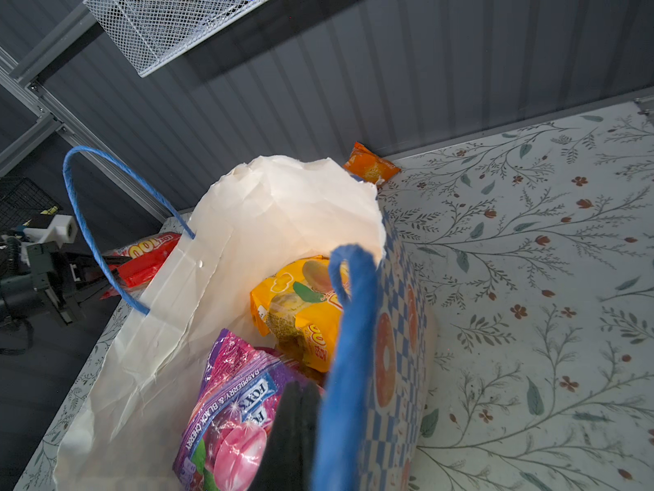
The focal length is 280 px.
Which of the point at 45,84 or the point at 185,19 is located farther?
the point at 45,84

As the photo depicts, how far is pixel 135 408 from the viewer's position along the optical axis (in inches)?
8.40

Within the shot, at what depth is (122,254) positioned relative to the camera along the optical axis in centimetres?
38.1

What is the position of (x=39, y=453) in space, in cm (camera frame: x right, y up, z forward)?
(-60.6, -41.1, 53.0)

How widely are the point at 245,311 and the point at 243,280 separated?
35mm

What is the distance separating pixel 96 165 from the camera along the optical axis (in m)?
0.725

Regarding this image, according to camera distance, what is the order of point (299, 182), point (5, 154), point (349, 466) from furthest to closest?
point (5, 154)
point (299, 182)
point (349, 466)

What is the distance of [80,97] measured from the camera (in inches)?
24.07

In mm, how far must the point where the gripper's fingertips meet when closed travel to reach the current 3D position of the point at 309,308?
178

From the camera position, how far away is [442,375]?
357 mm

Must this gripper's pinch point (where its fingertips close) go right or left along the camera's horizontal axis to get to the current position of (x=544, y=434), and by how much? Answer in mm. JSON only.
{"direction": "right", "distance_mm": 224}

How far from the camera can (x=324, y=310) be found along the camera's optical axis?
0.265m

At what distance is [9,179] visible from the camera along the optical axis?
549 millimetres

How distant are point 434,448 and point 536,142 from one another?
468 mm

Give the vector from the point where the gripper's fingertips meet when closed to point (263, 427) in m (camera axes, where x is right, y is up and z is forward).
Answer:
(-0.038, -0.078, 0.108)

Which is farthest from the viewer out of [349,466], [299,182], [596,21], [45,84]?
[45,84]

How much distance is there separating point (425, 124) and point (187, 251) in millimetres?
524

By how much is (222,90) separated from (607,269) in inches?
26.79

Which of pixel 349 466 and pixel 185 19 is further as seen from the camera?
pixel 185 19

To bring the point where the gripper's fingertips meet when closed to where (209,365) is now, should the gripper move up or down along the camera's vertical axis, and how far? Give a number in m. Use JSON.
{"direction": "down", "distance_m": 0.050}

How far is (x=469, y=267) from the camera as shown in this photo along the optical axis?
41.8 cm

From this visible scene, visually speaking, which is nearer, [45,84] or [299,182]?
[299,182]

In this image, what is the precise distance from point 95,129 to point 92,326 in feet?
1.638

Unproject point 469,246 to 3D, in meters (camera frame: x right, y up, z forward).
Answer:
(0.210, 0.000, 0.436)

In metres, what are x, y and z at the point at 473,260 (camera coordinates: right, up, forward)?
(0.209, -0.019, 0.422)

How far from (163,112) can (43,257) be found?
0.453 meters

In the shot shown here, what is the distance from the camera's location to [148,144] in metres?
0.704
